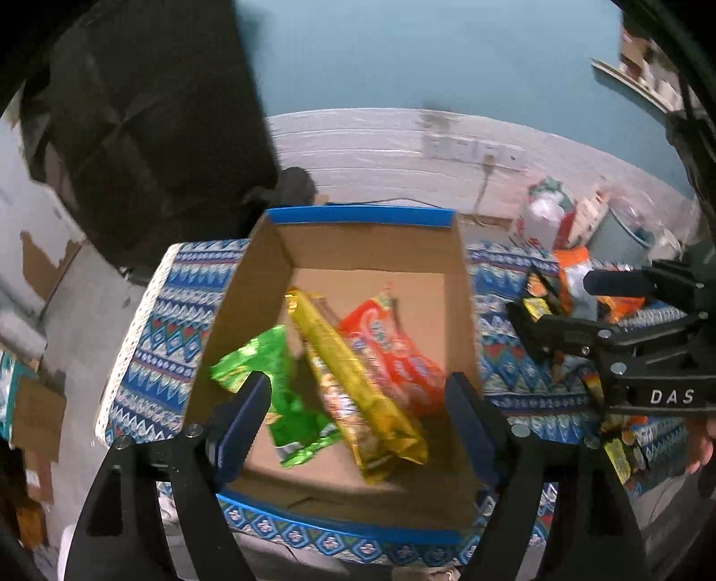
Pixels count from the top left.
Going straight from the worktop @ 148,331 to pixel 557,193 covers 42 in.
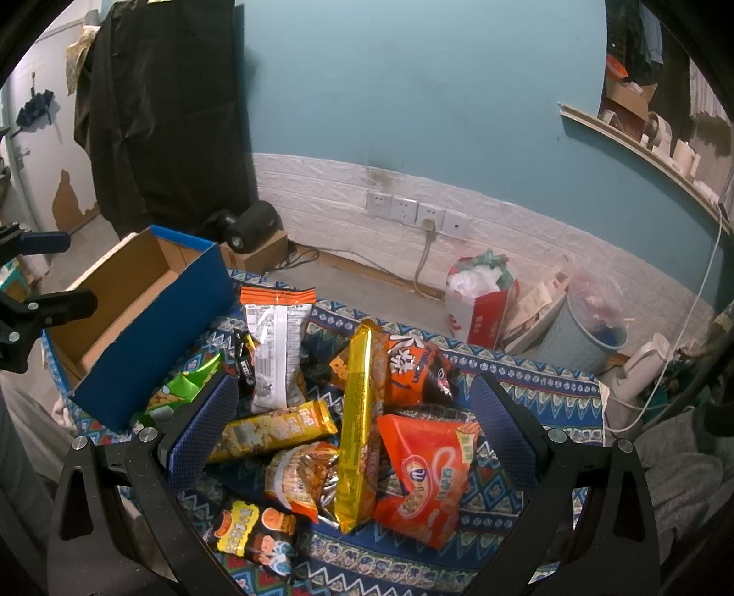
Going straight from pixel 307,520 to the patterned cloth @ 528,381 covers 13 in.
